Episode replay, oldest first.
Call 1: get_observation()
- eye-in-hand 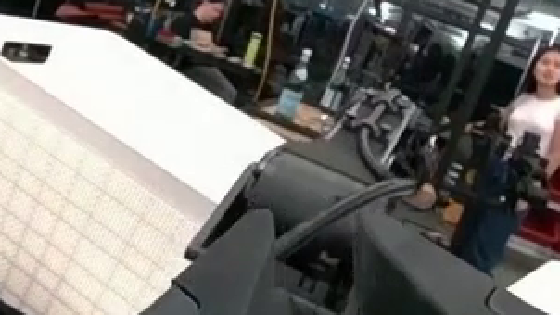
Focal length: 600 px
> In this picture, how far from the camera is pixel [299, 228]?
28.7 cm.
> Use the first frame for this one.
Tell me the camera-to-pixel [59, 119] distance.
50.6 cm.
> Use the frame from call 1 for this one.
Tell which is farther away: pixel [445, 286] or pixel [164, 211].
Pixel [164, 211].
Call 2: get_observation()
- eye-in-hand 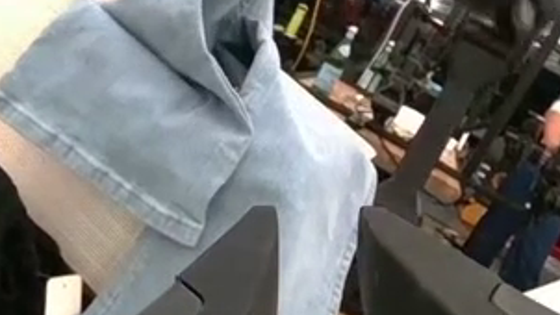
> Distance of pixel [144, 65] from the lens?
47.4 cm.
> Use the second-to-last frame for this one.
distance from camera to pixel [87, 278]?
52.5 cm.
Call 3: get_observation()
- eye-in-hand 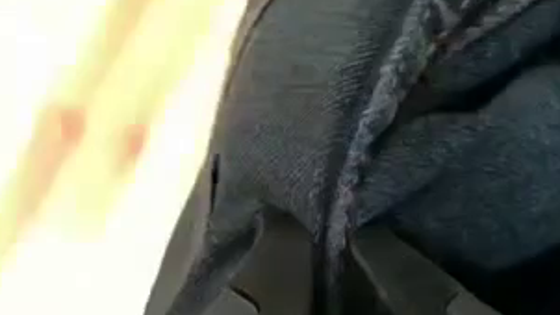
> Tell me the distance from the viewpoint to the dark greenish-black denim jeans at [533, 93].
11.3 cm.
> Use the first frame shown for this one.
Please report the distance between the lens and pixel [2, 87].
52.4 cm.
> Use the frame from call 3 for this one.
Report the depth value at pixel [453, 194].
10.5 cm.
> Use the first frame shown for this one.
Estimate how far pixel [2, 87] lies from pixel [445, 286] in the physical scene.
52.8 cm.
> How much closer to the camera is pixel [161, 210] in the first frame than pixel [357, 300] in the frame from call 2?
30.4 cm.
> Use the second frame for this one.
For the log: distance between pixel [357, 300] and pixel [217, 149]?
40.1 cm.
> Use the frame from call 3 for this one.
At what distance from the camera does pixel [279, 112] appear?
10.9 cm.
